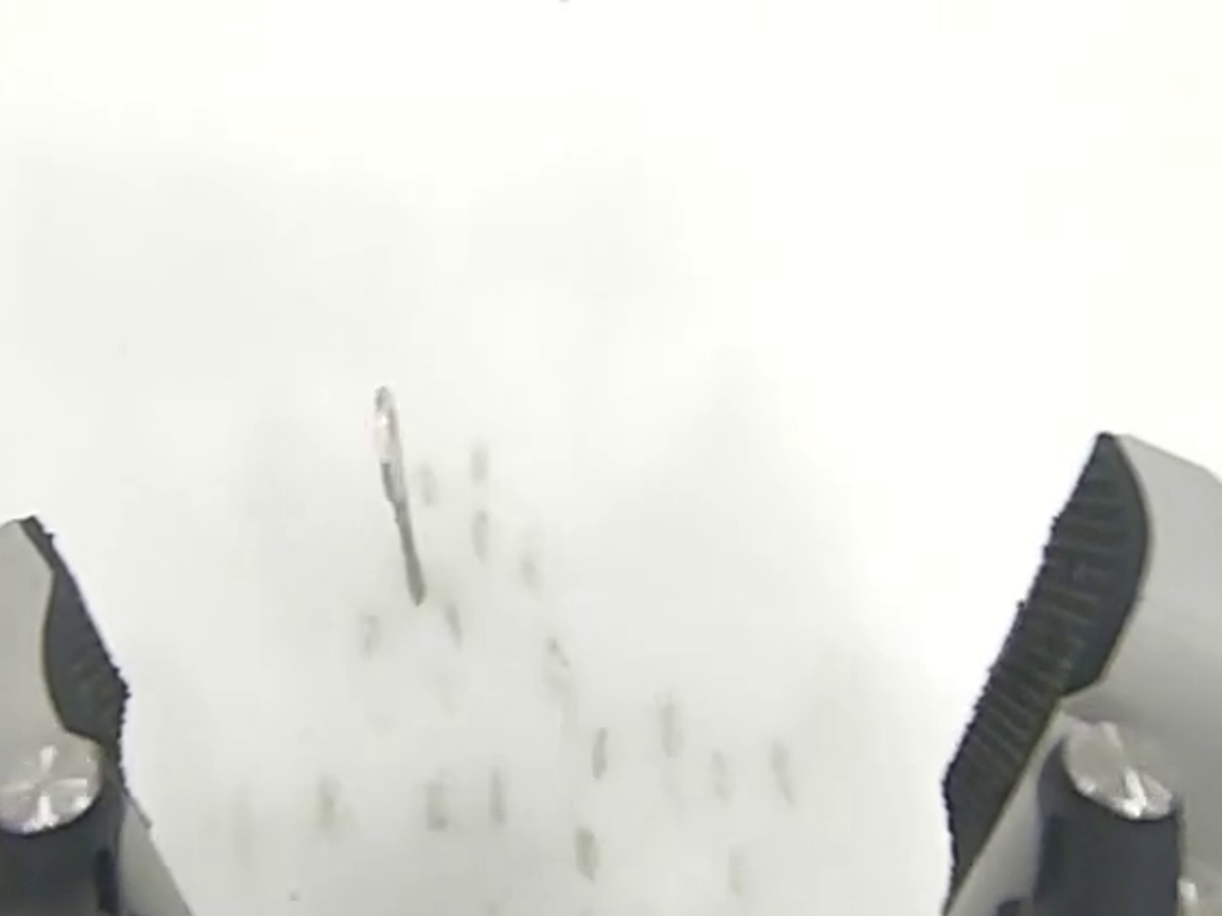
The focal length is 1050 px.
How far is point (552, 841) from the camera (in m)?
0.160
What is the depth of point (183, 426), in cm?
18.3
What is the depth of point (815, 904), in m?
0.158
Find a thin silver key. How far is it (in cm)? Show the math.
Pixel: (400, 498)
Edges: (380, 387), (415, 601)
Apparent size = sqrt((415 - 380)**2 + (601 - 387)**2) = 217 px
Actual size ~ 3.8 cm
Distance from the camera = focal length * actual size / apparent size = 1050 * 3.8 / 217 = 18.4 cm
